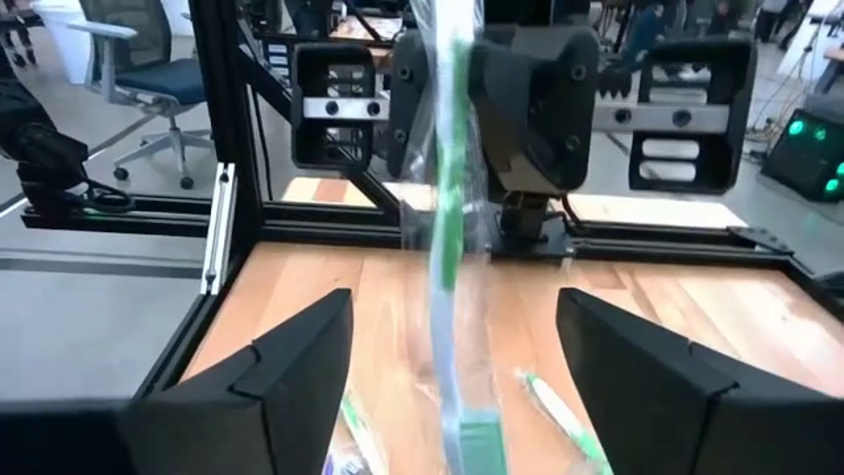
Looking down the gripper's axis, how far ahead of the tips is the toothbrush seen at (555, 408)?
19.8 cm
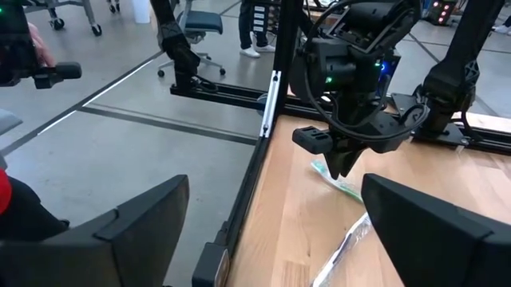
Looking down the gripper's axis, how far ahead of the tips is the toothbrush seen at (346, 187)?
29.7 cm
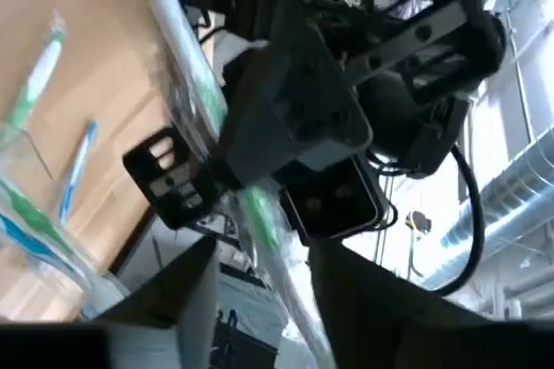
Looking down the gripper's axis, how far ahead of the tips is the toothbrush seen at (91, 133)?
30.6 cm
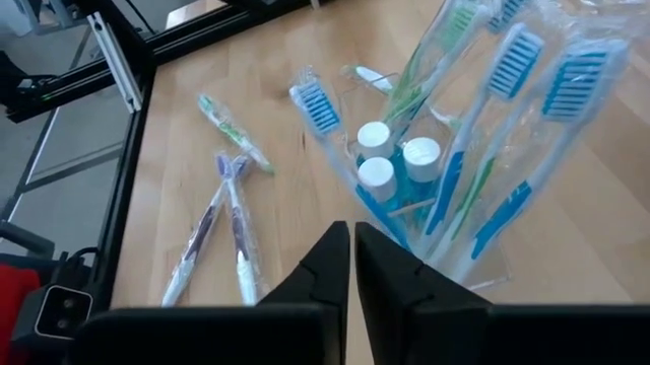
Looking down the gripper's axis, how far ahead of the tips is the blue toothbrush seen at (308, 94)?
6.9 cm
